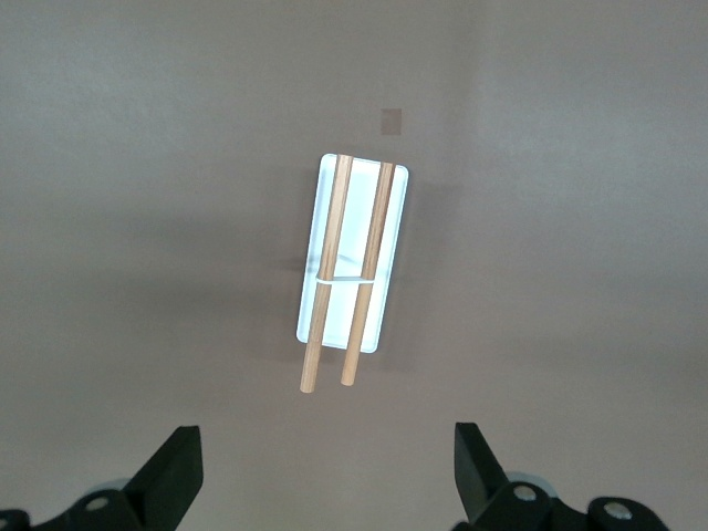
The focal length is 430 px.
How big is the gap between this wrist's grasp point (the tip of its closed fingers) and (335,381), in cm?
42.5

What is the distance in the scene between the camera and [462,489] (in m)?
0.136

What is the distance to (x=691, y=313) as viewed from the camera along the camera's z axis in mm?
546

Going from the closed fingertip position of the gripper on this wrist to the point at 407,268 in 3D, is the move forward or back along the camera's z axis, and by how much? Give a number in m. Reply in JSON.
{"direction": "forward", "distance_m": 0.379}

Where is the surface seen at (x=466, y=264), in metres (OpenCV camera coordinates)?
(0.137, -0.007, 0.540)

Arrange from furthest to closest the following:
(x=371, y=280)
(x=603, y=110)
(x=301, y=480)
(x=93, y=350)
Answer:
1. (x=301, y=480)
2. (x=93, y=350)
3. (x=603, y=110)
4. (x=371, y=280)

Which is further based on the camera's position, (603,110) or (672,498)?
(672,498)

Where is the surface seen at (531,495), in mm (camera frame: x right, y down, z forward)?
(42, 54, 102)

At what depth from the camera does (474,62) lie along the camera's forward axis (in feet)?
1.606

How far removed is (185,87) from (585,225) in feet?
1.677

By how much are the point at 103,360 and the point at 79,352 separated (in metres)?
0.034

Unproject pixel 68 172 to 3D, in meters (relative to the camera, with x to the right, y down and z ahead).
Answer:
(-0.359, -0.122, 0.526)

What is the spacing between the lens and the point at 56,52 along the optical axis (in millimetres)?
497

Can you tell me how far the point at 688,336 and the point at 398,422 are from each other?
0.396 metres

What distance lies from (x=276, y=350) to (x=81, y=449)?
0.328 meters

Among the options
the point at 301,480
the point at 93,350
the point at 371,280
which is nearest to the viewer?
the point at 371,280

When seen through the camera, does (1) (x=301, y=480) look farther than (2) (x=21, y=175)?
Yes

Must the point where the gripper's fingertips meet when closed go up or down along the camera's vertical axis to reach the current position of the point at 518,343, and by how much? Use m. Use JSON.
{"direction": "down", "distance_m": 0.034}

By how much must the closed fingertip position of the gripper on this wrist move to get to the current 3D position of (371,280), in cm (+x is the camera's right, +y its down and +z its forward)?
(2.4, -5.2, 27.9)

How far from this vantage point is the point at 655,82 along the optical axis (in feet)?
1.606

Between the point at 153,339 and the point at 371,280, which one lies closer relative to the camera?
the point at 371,280

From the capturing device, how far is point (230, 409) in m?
0.592

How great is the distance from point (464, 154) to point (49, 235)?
53.2 centimetres

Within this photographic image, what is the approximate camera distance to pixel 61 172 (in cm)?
52.6

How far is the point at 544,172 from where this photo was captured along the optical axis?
0.514 metres

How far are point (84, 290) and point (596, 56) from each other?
2.268 feet

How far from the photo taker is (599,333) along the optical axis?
555mm
